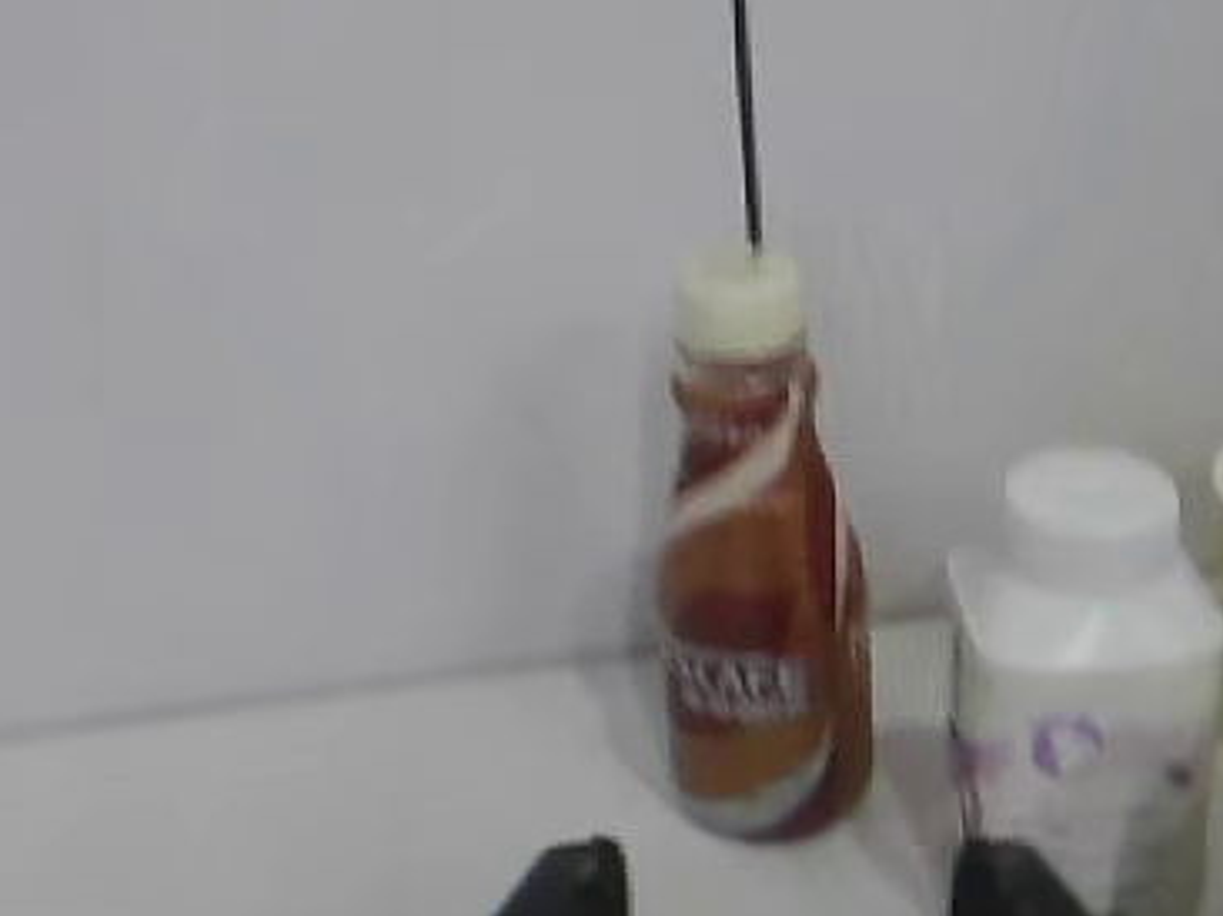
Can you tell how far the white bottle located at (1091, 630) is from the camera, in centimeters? 36.0
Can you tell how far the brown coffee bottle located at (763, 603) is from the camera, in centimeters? 41.3
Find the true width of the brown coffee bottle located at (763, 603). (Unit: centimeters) 5.0
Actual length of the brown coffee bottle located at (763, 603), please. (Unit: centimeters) 15.7
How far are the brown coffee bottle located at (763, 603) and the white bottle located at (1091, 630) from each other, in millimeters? 89
